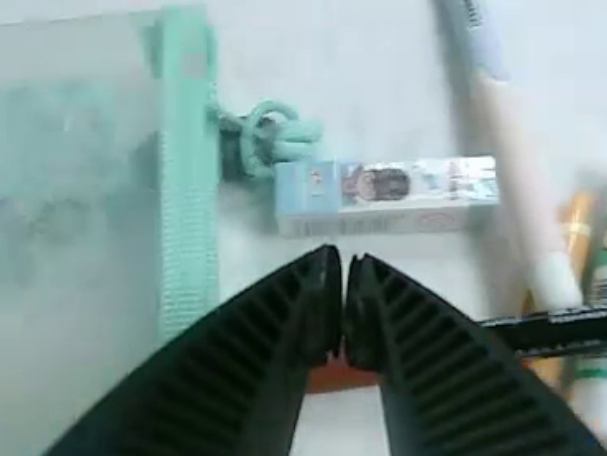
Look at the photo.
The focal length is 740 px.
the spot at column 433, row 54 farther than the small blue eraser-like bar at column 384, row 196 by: 3.9 cm.
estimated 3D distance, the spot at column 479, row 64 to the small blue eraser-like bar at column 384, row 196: 5.9 cm.
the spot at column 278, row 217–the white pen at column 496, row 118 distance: 7.1 cm.
